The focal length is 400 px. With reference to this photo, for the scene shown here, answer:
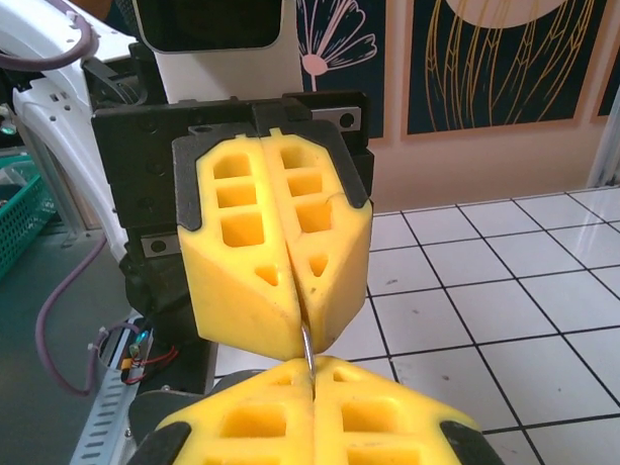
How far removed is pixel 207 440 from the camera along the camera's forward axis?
5.9 cm

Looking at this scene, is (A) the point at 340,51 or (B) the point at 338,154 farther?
(A) the point at 340,51

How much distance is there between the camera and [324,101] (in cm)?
15.6

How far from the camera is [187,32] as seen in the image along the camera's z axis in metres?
0.126

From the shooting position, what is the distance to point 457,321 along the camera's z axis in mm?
487

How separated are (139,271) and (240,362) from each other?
0.521ft

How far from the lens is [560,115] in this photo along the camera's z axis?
0.723 m

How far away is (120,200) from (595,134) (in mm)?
873

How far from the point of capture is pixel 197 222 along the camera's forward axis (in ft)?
0.322

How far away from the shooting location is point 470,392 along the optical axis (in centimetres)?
40.6

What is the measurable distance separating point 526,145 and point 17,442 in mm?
867

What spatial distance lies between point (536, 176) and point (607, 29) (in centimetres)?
25.7

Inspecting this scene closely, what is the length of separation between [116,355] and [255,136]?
46.2cm

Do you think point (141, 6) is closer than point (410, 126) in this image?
Yes

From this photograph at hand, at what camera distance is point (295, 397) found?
0.234 feet

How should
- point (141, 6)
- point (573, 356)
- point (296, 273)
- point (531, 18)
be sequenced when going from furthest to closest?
point (531, 18) → point (573, 356) → point (141, 6) → point (296, 273)

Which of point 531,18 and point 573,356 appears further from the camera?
point 531,18

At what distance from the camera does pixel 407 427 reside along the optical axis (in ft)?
0.215

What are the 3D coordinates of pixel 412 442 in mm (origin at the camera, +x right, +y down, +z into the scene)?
(15, 31, 58)

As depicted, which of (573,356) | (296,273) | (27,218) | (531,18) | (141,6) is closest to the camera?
(296,273)

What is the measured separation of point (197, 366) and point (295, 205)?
0.402 meters

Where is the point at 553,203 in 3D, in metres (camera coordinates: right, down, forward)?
(0.424, -0.050, 0.695)

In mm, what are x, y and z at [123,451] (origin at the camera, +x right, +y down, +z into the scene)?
(-180, 212, 380)
